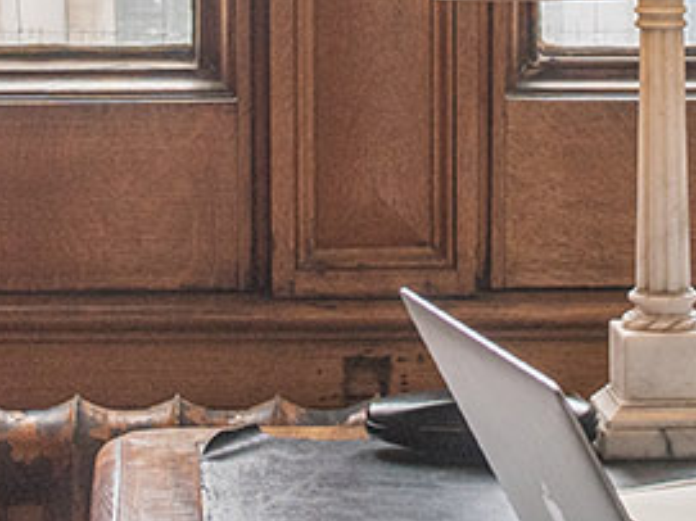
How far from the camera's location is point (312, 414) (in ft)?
9.32

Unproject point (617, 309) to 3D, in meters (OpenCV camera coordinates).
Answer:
(0.24, 0.04, 2.95)

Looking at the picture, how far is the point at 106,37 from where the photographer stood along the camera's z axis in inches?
118

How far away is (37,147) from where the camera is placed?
294 cm

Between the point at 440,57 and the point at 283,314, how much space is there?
0.86 feet

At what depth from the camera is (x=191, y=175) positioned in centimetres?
295

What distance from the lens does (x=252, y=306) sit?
2951mm

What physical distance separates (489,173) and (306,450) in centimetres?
58

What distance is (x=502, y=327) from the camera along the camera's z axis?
117 inches

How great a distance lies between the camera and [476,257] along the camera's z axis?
297 centimetres

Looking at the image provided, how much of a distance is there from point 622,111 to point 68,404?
1.79ft

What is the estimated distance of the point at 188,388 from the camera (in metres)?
2.98

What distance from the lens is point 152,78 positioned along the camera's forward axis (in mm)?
2984

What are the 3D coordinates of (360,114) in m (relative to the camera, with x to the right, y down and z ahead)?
(0.01, -0.13, 2.93)

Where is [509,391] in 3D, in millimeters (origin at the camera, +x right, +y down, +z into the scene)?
(78, 63, 1629)
